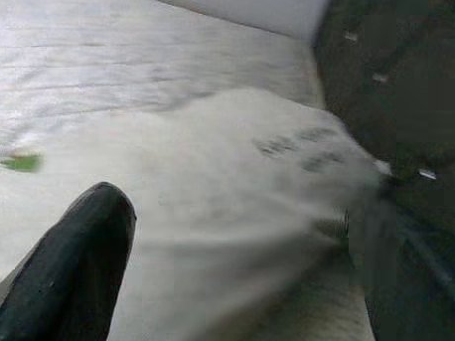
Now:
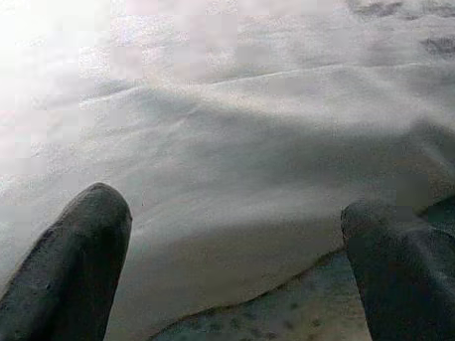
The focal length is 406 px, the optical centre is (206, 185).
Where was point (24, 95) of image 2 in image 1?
hidden
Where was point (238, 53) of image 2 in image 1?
[205, 199]
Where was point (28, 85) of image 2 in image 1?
hidden
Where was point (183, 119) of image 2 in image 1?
[186, 253]
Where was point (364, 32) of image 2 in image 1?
[270, 166]
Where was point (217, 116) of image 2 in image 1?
[204, 247]
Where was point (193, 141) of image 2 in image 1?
[194, 266]
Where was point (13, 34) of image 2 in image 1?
hidden
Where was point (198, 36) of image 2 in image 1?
[179, 192]
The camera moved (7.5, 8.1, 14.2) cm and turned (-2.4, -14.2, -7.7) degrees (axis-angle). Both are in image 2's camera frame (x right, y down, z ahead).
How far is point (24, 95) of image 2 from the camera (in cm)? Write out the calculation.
Same point in image 1: hidden, so can't triangulate
Depth: about 20.1 cm
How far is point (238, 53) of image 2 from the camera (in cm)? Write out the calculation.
Same point in image 1: (205, 199)
Lens distortion: small
Corrected for the turn = (205, 199) rotated by (2.4, 14.2, 7.7) degrees = (307, 189)
Shift in y = 189 - 53 = 136 px
Pixels from centre = 189 - 185 = 4 px
Depth = (focal length * move down - pixels from centre * move ahead) / shift = (406 * 8.1 - 4 * 14.2) / 136 = (3288.6 - 56.8) / 136 = 3231.8 / 136 = 23.8 cm
